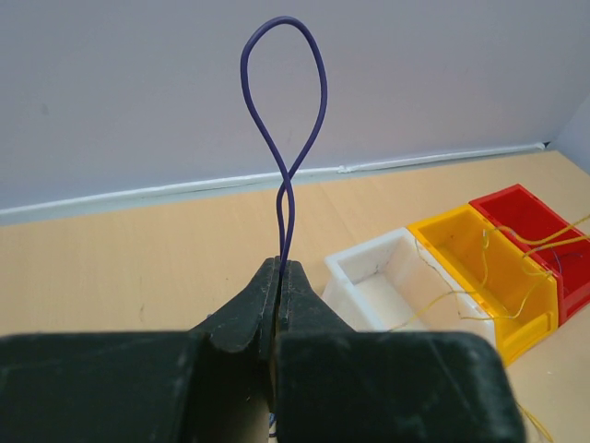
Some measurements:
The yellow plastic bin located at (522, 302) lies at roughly 17.8 inches from the camera.
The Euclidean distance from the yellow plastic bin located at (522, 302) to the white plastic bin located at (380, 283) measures 7.1 inches.
